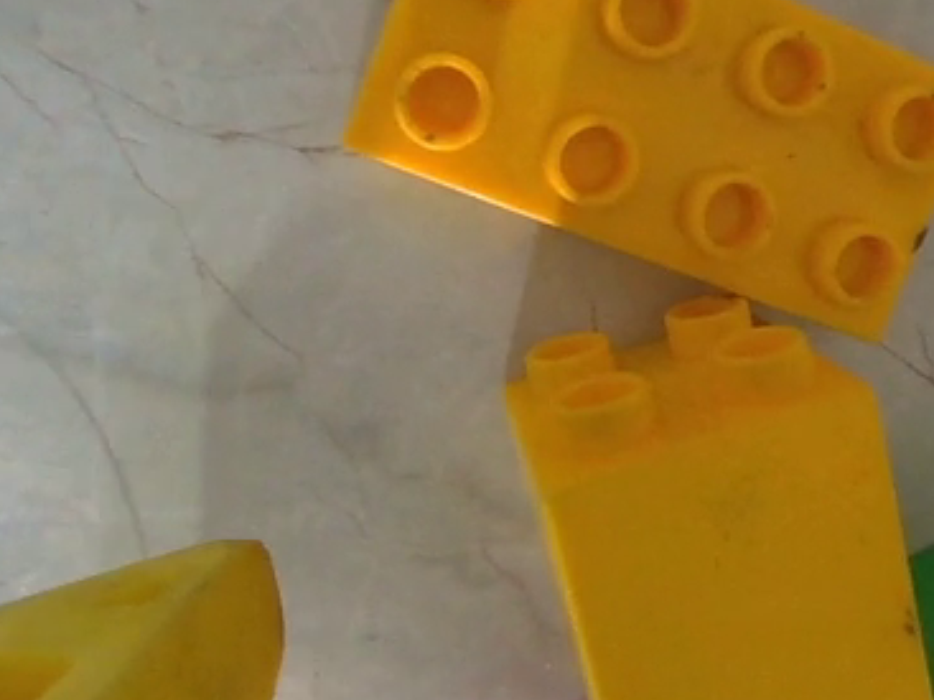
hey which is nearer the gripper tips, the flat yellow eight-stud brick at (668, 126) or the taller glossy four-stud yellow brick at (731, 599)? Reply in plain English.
When the flat yellow eight-stud brick at (668, 126) and the taller glossy four-stud yellow brick at (731, 599) are compared by distance to the fingertips, the closer is the taller glossy four-stud yellow brick.
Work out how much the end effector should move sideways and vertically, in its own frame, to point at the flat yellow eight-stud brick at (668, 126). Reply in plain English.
The in-plane displacement from the gripper axis to the flat yellow eight-stud brick at (668, 126) amounts to 0.5 cm to the right and 3.6 cm up.
